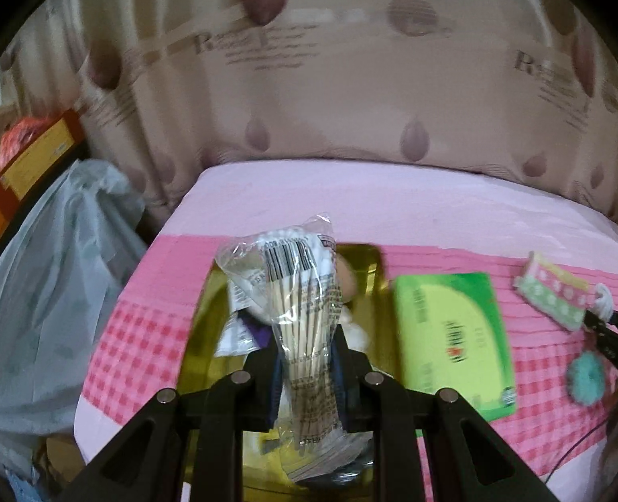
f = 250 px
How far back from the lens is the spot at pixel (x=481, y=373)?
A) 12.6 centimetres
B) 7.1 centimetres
A
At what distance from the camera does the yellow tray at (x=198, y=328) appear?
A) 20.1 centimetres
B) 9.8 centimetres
A
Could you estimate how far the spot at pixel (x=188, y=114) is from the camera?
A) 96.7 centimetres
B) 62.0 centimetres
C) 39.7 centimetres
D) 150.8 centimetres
C
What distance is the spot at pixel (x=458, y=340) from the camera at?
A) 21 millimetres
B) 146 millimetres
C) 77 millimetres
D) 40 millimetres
B
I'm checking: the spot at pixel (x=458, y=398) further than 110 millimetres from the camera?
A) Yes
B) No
B
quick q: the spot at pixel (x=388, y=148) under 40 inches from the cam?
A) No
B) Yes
B
